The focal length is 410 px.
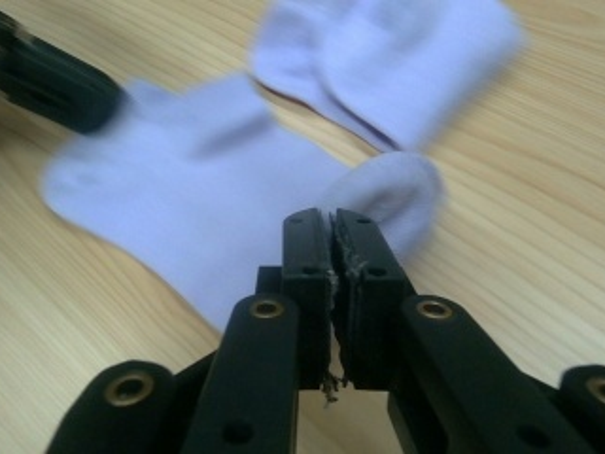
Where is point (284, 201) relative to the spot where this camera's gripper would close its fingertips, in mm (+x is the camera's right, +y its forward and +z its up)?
(-11, 51, 17)

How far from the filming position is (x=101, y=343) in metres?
0.142

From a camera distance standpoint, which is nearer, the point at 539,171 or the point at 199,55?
the point at 539,171

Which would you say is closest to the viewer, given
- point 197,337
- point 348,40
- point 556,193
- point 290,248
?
point 290,248

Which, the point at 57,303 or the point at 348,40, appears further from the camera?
the point at 348,40

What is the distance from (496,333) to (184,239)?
0.384 ft

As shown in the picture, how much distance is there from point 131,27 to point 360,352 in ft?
0.715

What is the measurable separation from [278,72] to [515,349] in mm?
150

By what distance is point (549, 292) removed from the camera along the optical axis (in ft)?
0.488

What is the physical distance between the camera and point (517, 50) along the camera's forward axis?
0.624ft

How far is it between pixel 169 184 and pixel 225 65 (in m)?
0.074

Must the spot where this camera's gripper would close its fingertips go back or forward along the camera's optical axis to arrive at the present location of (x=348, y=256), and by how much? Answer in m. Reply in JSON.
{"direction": "back", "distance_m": 0.027}

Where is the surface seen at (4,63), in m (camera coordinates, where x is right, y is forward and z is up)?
(-0.109, 0.145, 0.060)

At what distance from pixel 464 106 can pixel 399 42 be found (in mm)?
41

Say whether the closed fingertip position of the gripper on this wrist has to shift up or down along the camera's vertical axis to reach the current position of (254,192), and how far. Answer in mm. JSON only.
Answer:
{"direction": "up", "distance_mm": 21}

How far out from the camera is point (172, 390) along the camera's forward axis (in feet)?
0.188

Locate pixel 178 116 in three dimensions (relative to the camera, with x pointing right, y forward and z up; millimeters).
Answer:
(-55, 179, 49)

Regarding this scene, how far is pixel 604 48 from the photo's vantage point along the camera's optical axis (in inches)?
8.00

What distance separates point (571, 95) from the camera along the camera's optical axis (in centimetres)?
19.0

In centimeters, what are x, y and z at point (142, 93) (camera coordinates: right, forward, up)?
(-7.3, 18.5, 6.1)

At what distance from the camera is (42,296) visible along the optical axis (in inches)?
5.92

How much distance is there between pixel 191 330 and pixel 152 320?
0.015 m

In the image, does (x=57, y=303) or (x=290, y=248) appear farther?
(x=57, y=303)

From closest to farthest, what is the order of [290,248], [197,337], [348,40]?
[290,248]
[197,337]
[348,40]

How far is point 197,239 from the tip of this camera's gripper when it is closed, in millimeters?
63

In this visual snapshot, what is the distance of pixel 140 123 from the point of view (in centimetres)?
18.1

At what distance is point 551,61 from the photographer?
0.200 m
